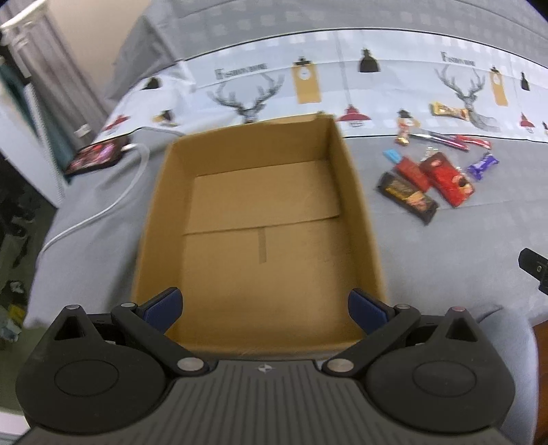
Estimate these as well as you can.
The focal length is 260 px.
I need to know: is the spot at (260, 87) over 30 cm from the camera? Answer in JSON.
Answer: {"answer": true}
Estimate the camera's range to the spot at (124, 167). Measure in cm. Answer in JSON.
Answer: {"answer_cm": 35.9}
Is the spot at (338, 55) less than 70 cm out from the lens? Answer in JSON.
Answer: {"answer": true}
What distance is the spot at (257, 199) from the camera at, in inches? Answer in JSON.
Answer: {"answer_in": 17.2}
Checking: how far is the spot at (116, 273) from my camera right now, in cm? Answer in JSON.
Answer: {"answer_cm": 30.4}
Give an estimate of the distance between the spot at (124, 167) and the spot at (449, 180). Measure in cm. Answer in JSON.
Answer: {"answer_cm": 57.4}
